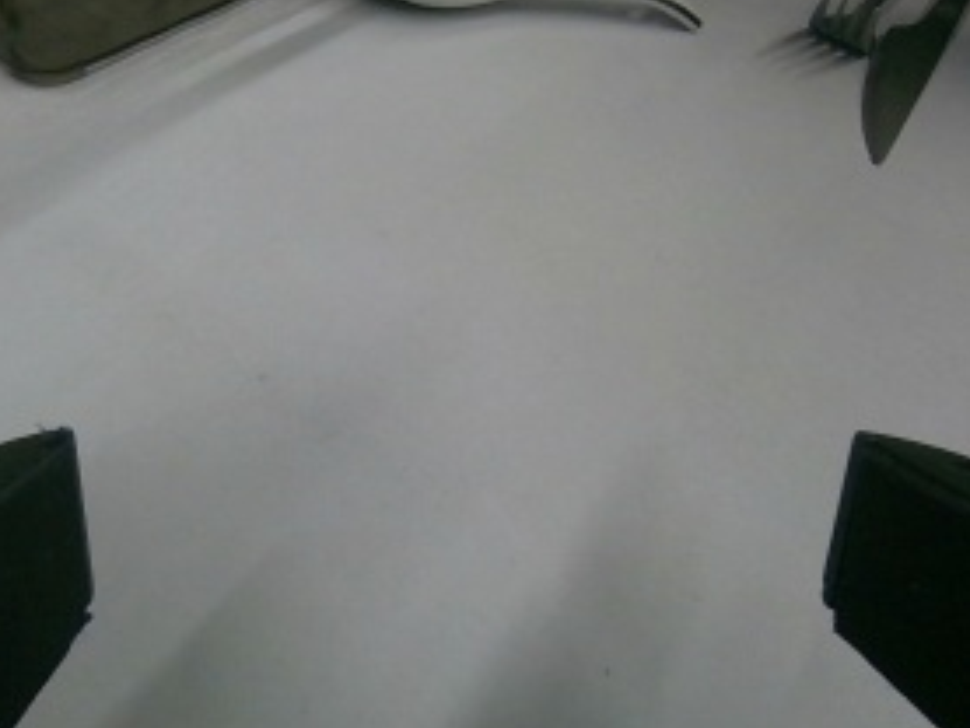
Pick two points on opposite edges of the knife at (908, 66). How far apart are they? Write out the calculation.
Actual size ≈ 2.1 cm
Opposite edges: (877, 49), (930, 78)
Apparent size = √((930 − 877)² + (78 − 49)²) = 60 px
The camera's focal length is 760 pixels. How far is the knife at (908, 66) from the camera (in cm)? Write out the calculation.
Depth = focal length × actual size ÷ apparent size = 760 × 2.1 ÷ 60 = 26.6 cm
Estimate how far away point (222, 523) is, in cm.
13.1
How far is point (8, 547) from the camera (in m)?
0.068
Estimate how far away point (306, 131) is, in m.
0.199
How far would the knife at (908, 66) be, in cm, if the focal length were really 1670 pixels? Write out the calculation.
Depth = focal length × actual size ÷ apparent size = 1670 × 2.1 ÷ 60 = 58.5 cm
